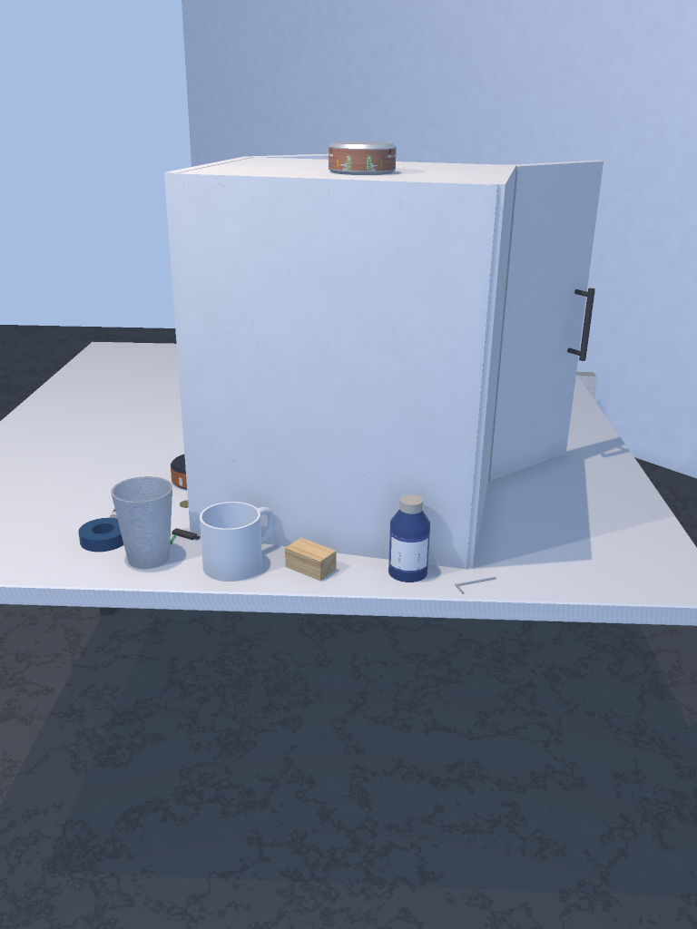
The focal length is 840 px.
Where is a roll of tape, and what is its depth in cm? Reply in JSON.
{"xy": [101, 535], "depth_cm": 118.0}
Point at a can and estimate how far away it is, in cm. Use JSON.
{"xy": [362, 158], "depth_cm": 101.7}
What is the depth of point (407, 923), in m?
1.65
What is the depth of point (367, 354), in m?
1.05
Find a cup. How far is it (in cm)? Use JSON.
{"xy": [144, 519], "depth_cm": 109.6}
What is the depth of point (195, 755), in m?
2.06
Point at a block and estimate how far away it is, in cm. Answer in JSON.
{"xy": [310, 559], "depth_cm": 111.0}
